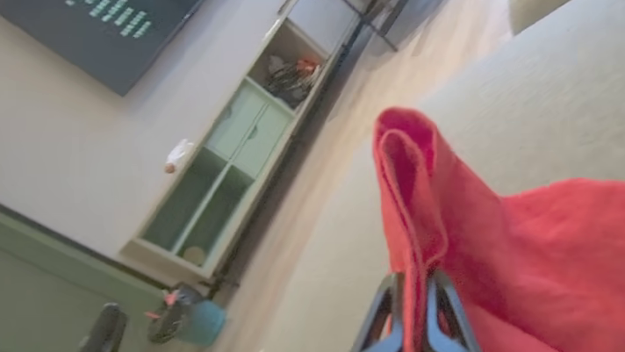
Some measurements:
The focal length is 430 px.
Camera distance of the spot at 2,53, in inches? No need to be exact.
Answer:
around 97 inches
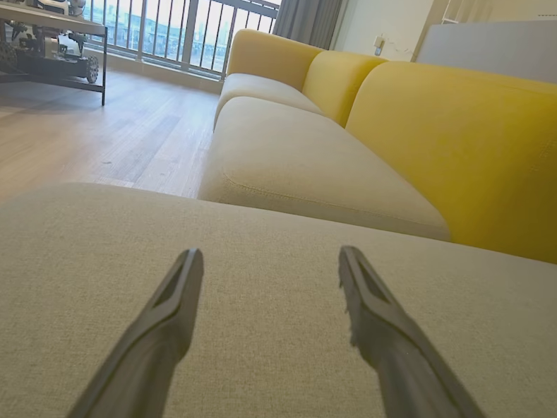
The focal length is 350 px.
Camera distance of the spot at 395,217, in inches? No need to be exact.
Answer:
around 30 inches
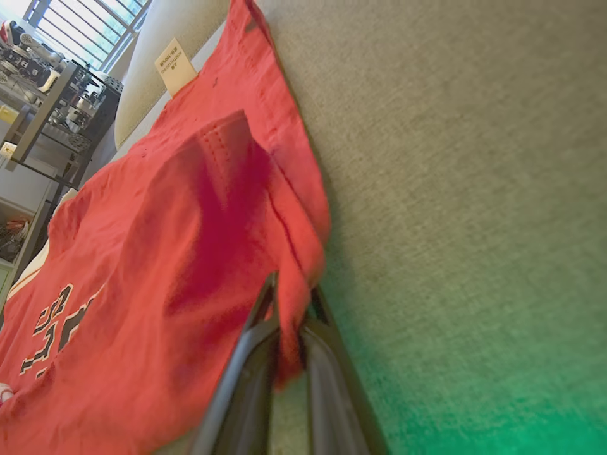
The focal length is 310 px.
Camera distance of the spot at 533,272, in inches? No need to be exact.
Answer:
around 3 inches
